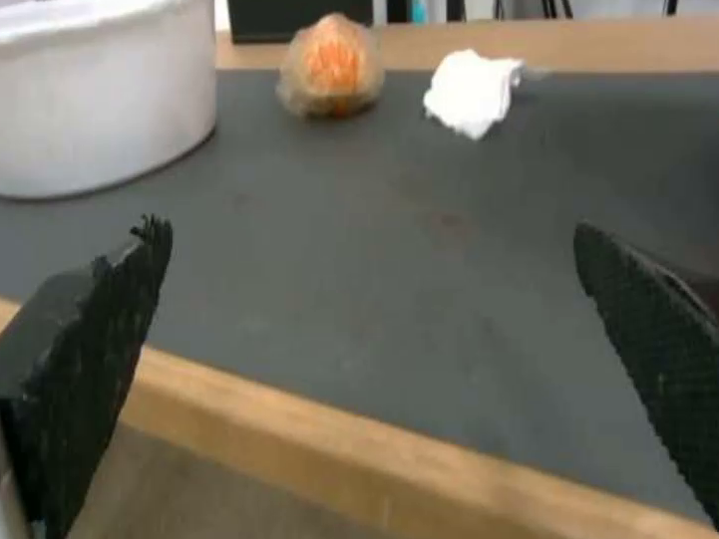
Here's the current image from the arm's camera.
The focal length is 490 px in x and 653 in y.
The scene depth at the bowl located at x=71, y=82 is 30 cm.
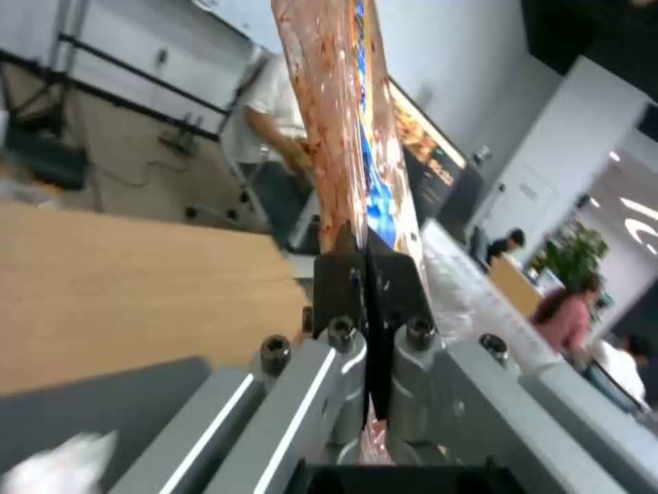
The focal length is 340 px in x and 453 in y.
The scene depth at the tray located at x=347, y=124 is 13 cm.
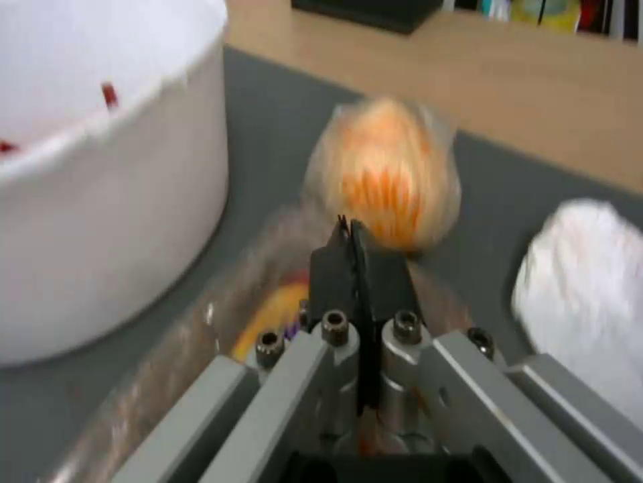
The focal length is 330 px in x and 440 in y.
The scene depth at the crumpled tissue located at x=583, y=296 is 16 cm.
